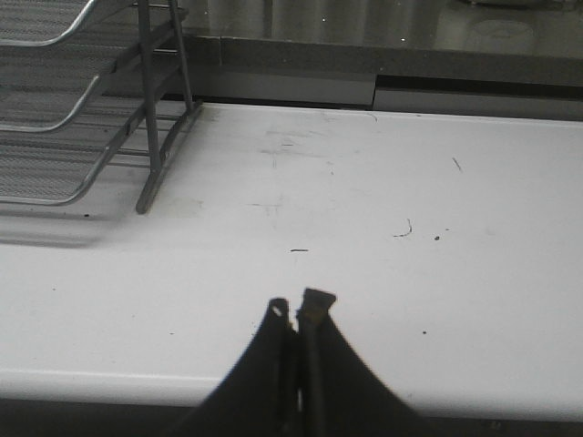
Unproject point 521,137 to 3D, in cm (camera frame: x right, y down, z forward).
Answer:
(31.9, -9.7, 62.0)

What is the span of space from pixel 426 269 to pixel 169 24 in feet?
1.245

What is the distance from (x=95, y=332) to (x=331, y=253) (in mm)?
193

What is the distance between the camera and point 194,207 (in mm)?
440

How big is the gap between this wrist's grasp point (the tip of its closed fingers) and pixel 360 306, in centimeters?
23.1

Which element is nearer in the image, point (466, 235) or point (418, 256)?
point (418, 256)

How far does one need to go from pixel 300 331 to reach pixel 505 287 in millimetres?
322

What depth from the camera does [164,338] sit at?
1.002 feet

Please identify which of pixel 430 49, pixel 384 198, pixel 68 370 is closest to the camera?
pixel 68 370

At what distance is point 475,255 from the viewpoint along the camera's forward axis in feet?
1.300

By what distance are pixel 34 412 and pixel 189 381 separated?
0.313ft

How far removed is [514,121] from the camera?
2.193ft

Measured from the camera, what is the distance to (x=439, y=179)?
51.1 cm

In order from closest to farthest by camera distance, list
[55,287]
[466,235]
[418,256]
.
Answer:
1. [55,287]
2. [418,256]
3. [466,235]

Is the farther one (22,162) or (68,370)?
(22,162)

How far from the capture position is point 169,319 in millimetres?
319

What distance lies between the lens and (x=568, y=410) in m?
0.276

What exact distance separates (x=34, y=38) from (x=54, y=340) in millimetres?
218

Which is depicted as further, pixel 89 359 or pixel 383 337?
pixel 383 337

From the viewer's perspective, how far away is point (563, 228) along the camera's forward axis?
44.0 cm

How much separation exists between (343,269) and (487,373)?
0.128 meters

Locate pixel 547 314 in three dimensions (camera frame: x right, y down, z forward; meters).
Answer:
(0.195, 0.080, 0.341)

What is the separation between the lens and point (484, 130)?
0.631m

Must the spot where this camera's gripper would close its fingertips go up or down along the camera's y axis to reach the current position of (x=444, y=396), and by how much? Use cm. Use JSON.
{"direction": "down", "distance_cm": 8.4}

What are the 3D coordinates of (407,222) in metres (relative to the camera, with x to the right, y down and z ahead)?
(0.115, 0.014, 0.436)

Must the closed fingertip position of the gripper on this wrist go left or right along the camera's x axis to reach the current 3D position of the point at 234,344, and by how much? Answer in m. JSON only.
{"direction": "left", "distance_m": 0.040}

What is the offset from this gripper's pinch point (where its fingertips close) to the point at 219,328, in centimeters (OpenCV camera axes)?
(-5.1, 5.2, 19.8)
